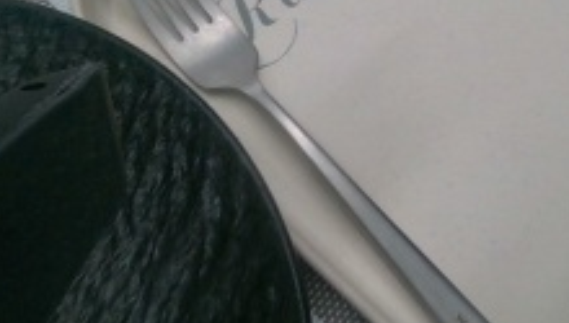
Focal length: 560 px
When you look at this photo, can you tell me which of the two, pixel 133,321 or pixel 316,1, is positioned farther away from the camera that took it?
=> That's pixel 316,1.
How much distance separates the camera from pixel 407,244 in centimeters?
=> Estimated at 16.5 centimeters.
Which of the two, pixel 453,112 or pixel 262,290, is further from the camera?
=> Pixel 453,112 is the more distant one.
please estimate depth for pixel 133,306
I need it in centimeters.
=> About 14.6 centimeters.
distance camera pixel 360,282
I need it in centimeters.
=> 16.1 centimeters, roughly.
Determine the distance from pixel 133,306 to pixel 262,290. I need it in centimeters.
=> They're about 3.2 centimeters apart.
